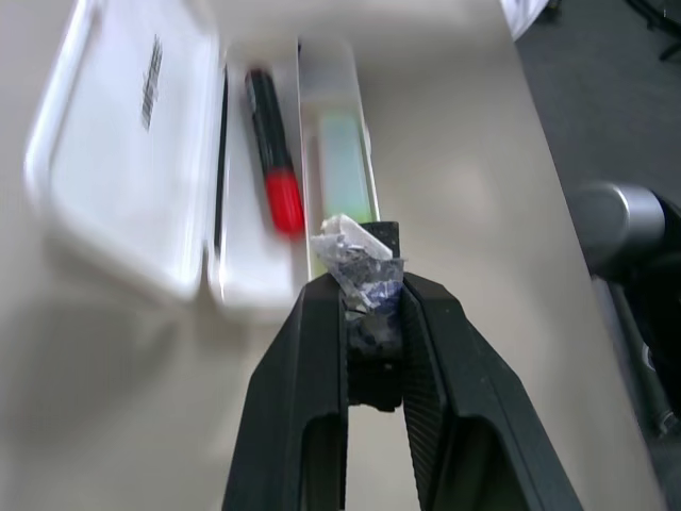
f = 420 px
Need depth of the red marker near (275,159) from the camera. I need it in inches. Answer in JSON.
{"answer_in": 8.8}
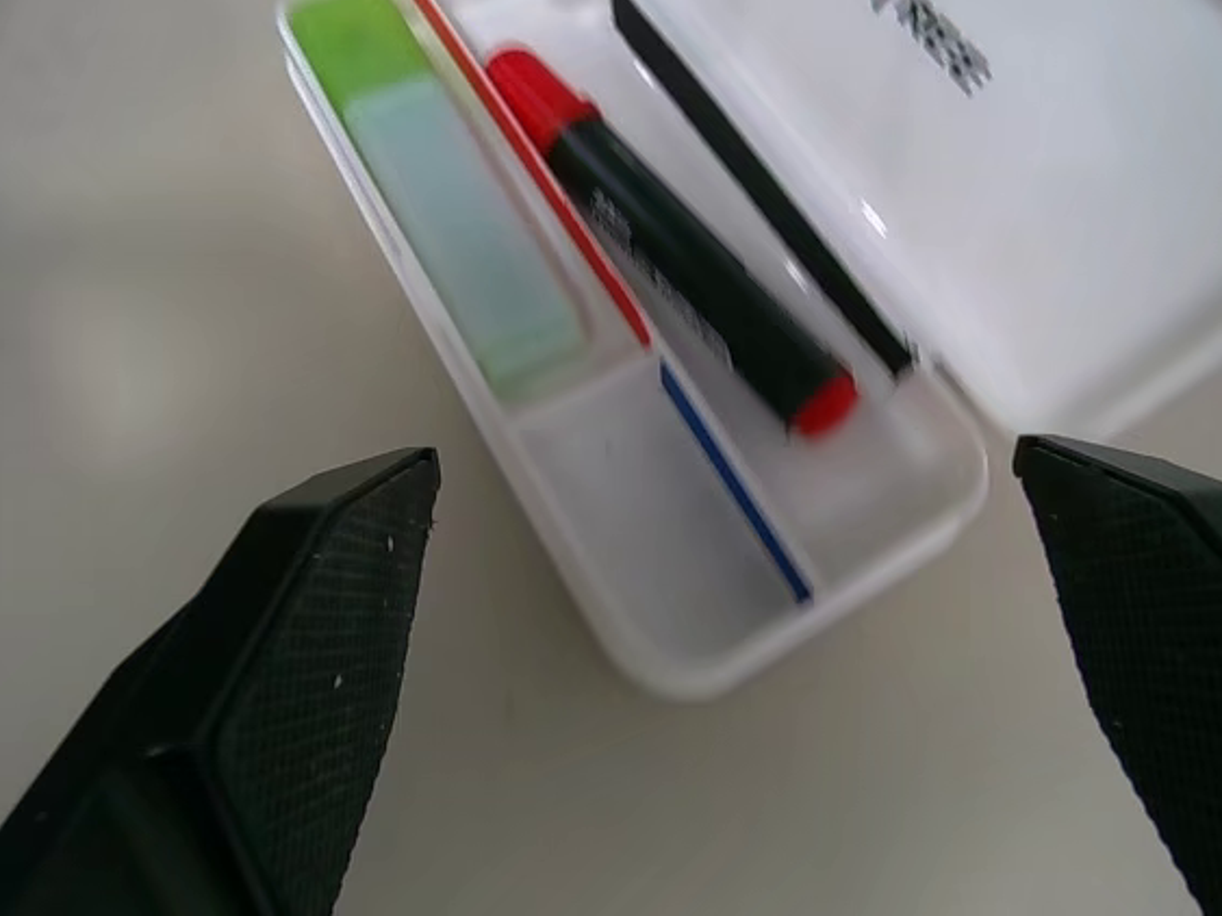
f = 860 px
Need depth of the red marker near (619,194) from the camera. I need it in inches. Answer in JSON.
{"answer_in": 7.7}
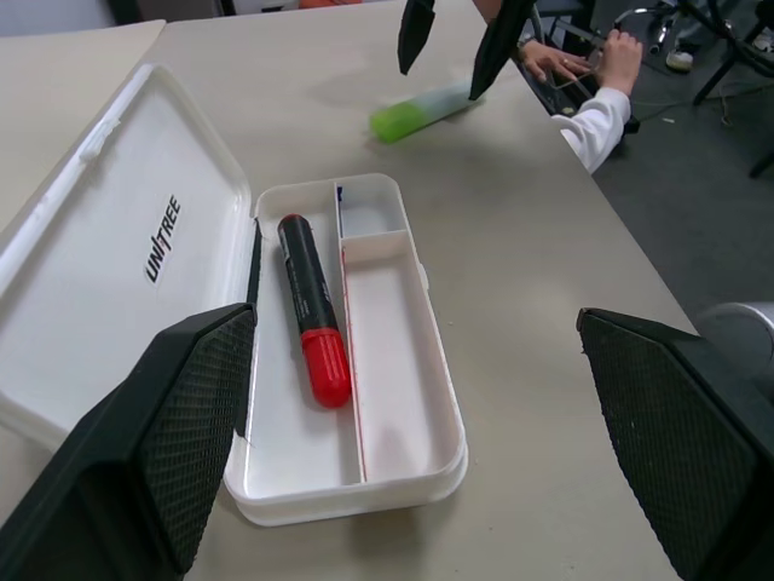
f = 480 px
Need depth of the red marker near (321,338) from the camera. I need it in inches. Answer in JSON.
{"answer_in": 8.0}
